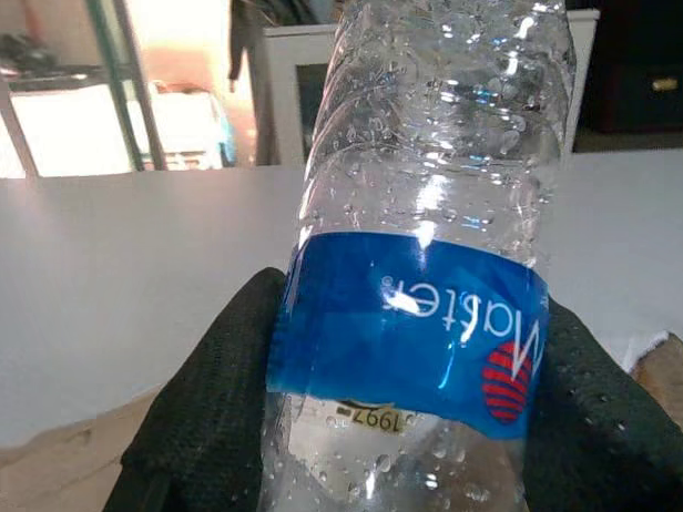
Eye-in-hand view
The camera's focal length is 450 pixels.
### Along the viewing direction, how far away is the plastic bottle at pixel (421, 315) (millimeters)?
64

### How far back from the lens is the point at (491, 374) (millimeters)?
64

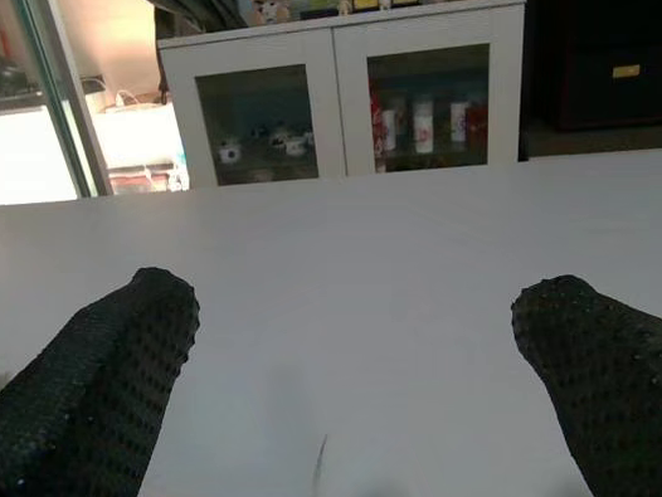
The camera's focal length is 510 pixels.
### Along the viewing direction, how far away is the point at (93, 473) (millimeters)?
64

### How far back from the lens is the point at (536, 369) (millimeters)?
99

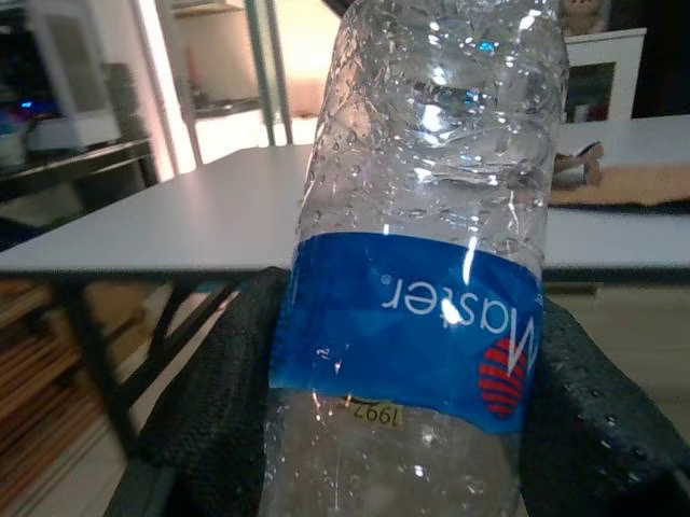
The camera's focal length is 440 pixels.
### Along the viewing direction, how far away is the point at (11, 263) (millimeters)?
440

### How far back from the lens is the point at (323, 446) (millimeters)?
67

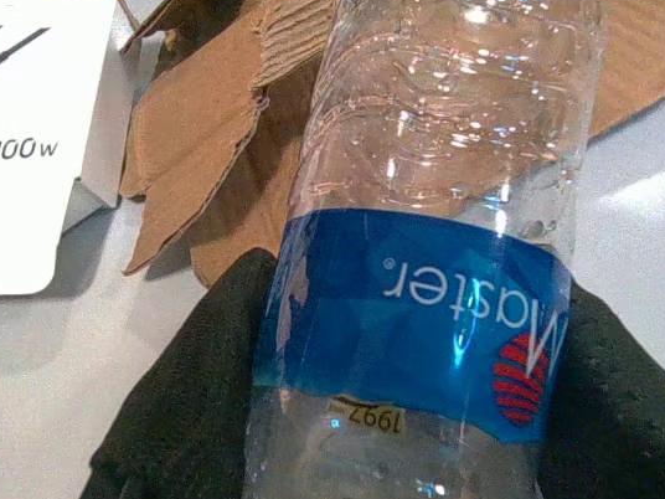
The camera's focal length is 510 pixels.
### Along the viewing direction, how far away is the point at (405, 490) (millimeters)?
66

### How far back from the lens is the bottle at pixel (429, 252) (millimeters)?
68

